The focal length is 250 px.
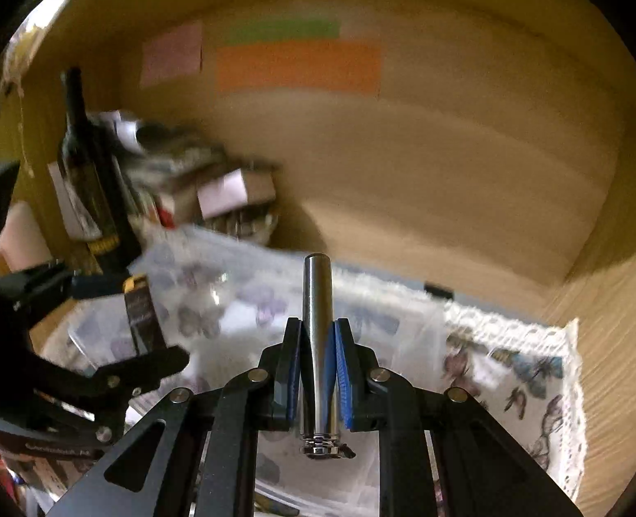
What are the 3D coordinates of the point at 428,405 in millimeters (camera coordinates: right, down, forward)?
(36, 46, 66)

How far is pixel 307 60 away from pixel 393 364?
0.322 metres

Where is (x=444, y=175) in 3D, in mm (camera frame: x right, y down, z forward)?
(138, -91, 242)

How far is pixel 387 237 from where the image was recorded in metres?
0.314

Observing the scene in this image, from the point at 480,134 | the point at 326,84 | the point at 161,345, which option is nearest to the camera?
the point at 161,345

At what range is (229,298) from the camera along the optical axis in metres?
0.260

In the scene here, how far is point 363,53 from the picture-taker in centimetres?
19.2

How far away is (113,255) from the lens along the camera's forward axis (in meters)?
0.251

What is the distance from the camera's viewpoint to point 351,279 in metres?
0.278

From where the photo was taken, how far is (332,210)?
32.0 cm

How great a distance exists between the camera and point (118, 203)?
0.793 feet

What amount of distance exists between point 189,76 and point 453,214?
1.308 ft

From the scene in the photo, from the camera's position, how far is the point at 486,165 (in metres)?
0.215

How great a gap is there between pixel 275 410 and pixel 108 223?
0.310 m

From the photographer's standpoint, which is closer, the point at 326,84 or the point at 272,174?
the point at 326,84

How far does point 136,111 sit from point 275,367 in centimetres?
49.4

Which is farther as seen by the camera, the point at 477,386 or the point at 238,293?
the point at 238,293

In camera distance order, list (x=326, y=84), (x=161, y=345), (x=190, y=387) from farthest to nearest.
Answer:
(x=326, y=84)
(x=190, y=387)
(x=161, y=345)

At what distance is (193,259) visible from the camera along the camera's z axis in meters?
0.283

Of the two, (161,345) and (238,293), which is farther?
(238,293)

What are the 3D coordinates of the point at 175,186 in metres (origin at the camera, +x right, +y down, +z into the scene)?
(-0.162, -0.084, 0.249)

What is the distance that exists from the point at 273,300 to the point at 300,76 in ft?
0.823

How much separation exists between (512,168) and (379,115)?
0.517 feet
